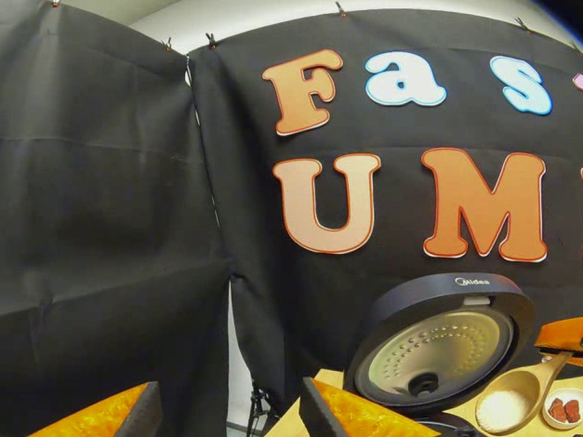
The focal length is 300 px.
**Question:** Which one is closer up, pixel (81, 119) or pixel (152, 187)?
**Answer:** pixel (81, 119)

**Question:** How much distance separates the camera from pixel (364, 303), in inches?
**Answer:** 33.5 in

**Question:** Could you check which is nearer to the camera, pixel (19, 189) or pixel (289, 67)?
**Answer:** pixel (19, 189)

**Question:** How far is pixel (347, 329) from where the picture was taken, in inches?
**Answer:** 34.6 in

**Question:** Could you estimate how far pixel (97, 56) is from the camera, in inches?
**Answer:** 24.3 in

**Question:** How far does pixel (97, 56) sit from pixel (19, 189), in inches?
**Answer:** 21.5 in

